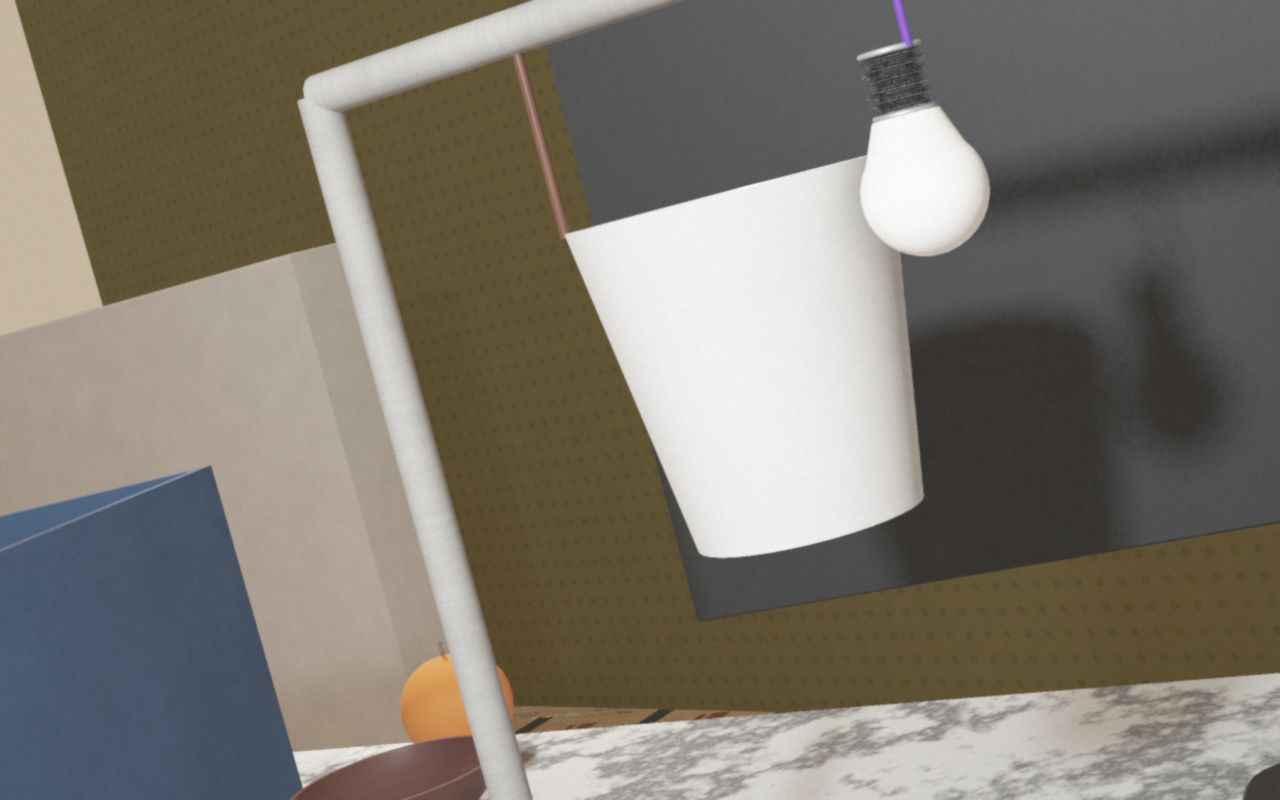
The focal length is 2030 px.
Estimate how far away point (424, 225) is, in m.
4.660
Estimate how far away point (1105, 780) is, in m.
0.914
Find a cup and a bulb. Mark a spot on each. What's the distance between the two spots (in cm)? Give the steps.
Cup: at (765, 358), depth ≈ 51.3 cm
Bulb: at (917, 162), depth ≈ 48.7 cm
Gap in the image plane ≈ 5.8 cm
Depth gap = 51.3 - 48.7 = 2.6 cm
Total distance = sqrt(gap in the image plane^2 + depth gap^2) = sqrt(5.8^2 + 2.6^2) = 6.4 cm
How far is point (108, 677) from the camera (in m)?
1.046
